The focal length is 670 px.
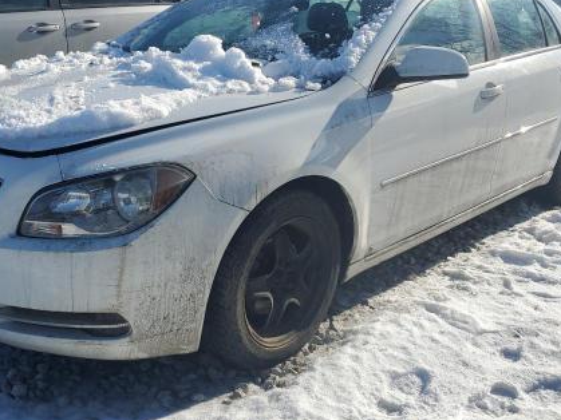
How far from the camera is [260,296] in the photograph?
8.42 feet

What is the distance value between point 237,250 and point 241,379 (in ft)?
1.93

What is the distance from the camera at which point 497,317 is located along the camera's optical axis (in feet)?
10.5

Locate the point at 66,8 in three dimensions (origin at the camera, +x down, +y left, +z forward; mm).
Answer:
(-1592, 1692, 5183)

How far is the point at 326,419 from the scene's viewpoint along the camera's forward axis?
241cm

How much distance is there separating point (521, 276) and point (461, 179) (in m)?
0.66

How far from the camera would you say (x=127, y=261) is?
2116 mm

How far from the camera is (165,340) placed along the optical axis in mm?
2300

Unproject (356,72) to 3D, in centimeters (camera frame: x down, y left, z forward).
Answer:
(-58, -32, 283)

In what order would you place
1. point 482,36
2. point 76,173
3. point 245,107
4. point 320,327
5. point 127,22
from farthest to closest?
point 127,22 > point 482,36 > point 320,327 > point 245,107 > point 76,173

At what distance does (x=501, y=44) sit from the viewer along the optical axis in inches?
147

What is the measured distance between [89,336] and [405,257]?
6.96ft

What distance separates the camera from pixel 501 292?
11.4 ft

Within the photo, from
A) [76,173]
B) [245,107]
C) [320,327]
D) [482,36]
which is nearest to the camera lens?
[76,173]

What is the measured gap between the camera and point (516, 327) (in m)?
3.11

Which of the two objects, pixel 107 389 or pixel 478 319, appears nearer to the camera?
pixel 107 389

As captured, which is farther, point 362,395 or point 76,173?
point 362,395

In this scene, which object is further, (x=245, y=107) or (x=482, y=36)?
(x=482, y=36)

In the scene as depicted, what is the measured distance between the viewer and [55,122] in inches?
88.7

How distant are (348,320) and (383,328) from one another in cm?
17

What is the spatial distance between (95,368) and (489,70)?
8.04 ft

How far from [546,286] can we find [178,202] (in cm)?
222

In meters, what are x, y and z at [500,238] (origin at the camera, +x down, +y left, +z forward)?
(0.17, -1.33, 4.18)
